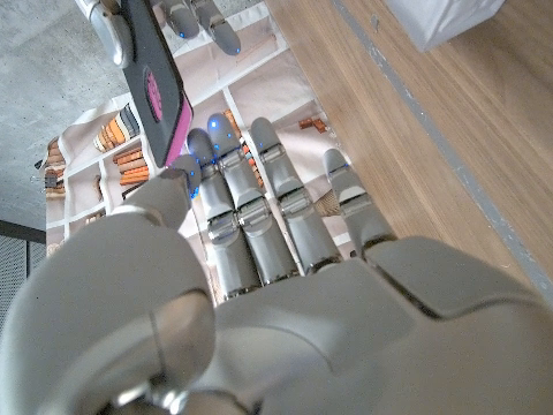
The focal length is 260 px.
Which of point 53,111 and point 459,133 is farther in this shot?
point 53,111

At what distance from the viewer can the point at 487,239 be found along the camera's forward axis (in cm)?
28.6

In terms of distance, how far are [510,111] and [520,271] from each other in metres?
0.141

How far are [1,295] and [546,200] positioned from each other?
69.09 inches

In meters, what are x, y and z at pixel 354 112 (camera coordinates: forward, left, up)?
(0.478, -0.134, 0.154)

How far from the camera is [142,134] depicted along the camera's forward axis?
2.517ft

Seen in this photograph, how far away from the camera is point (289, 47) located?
27.91 inches

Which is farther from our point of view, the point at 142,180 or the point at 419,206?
the point at 142,180

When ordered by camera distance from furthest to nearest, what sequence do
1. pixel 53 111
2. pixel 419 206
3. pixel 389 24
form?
pixel 53 111 → pixel 419 206 → pixel 389 24

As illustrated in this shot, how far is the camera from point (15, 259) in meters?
1.172

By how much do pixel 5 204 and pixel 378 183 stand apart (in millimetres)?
1601

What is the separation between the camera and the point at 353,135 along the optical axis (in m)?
0.523

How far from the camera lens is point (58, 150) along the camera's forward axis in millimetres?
794

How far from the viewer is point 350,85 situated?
1.473 ft

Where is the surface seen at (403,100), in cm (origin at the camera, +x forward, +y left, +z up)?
(33.2, -15.0, 11.7)

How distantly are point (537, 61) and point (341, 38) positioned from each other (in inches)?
11.39

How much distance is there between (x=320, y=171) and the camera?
0.599 meters

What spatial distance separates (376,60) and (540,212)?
9.18 inches

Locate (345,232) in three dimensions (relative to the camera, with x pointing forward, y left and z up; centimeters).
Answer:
(54.8, -13.8, -4.8)

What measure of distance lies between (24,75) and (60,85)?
3.56 inches

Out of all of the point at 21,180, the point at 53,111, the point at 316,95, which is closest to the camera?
the point at 316,95

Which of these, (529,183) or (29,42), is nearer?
(529,183)

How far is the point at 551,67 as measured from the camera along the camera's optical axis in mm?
180
